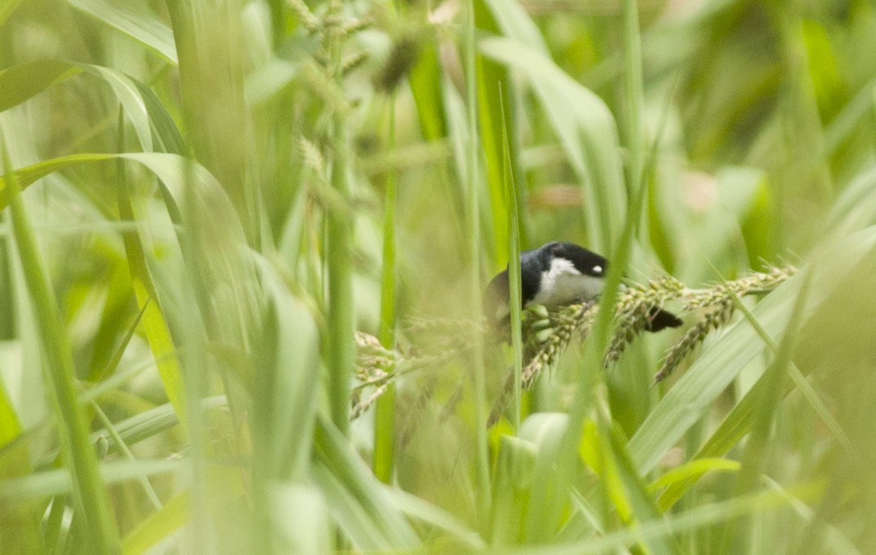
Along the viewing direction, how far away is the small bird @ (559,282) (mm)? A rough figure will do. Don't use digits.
four hundred ninety-one millimetres
